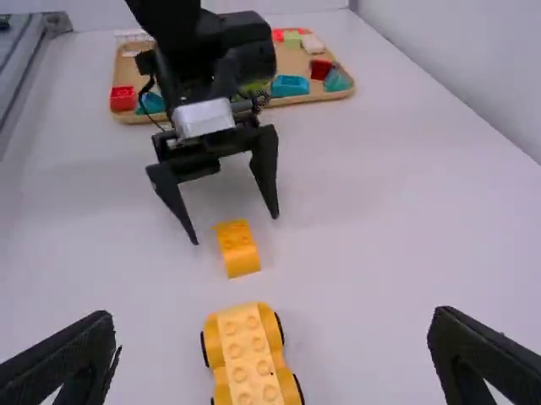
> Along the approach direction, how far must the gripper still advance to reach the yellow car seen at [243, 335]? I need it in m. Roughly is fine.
0.10 metres.
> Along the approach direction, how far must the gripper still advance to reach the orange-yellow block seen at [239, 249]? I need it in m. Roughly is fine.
0.19 metres.
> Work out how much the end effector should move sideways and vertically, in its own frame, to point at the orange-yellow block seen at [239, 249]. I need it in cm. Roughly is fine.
Left by 3 centimetres / down by 10 centimetres.
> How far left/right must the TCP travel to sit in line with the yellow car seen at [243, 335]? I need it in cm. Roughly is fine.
Left by 2 centimetres.
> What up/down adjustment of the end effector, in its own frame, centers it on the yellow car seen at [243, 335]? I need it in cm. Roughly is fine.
Down by 11 centimetres.
